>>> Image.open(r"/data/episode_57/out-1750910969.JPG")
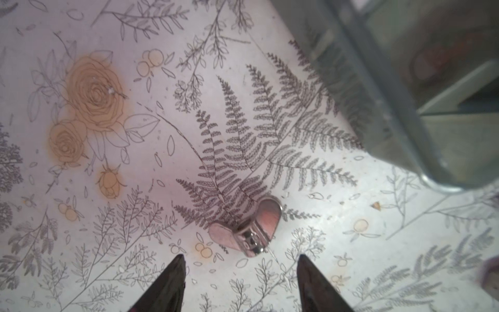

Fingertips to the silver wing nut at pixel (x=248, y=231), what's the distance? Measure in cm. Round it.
2 centimeters.
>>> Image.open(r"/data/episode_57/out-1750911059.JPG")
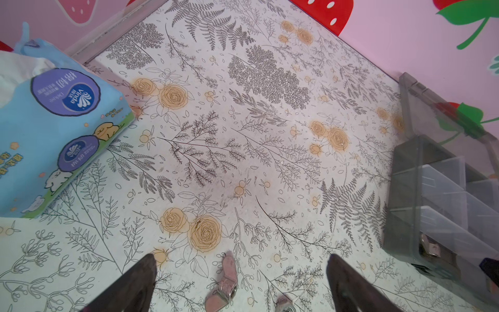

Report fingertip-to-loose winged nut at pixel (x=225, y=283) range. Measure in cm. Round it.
12 centimeters.
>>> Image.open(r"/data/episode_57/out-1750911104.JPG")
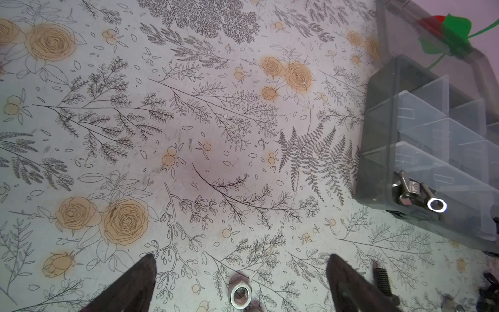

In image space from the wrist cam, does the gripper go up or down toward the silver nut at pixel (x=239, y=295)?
Down.
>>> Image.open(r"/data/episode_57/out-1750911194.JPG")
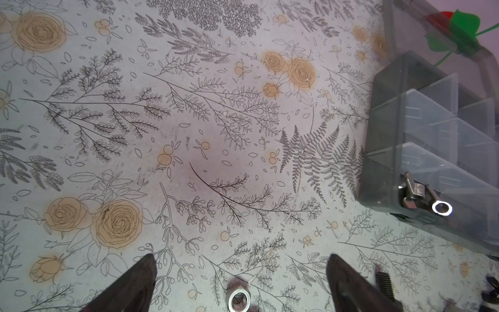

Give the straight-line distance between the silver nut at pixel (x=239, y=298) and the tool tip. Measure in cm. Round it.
11 centimeters.
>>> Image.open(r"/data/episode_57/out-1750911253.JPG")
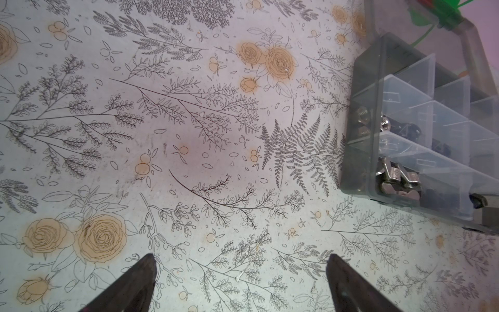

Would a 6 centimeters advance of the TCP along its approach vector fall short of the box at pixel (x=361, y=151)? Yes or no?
Yes.
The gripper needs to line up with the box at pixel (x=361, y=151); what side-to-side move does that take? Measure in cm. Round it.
Right by 15 centimeters.
